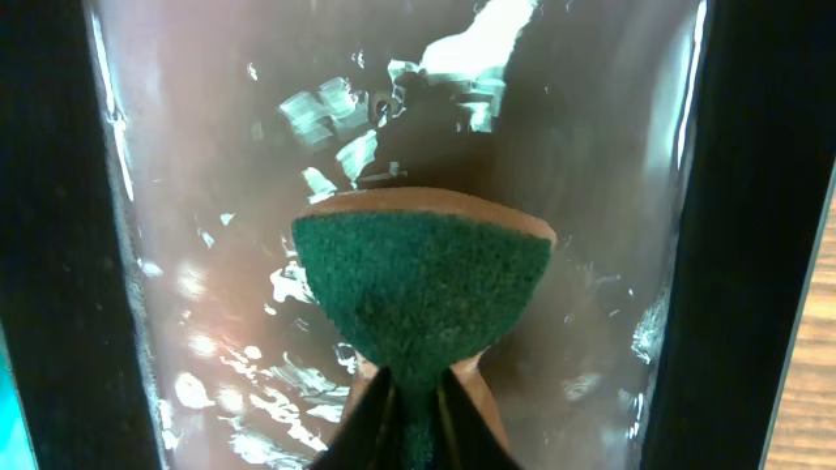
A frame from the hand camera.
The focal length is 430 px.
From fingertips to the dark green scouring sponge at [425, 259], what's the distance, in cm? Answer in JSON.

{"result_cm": 3.4}

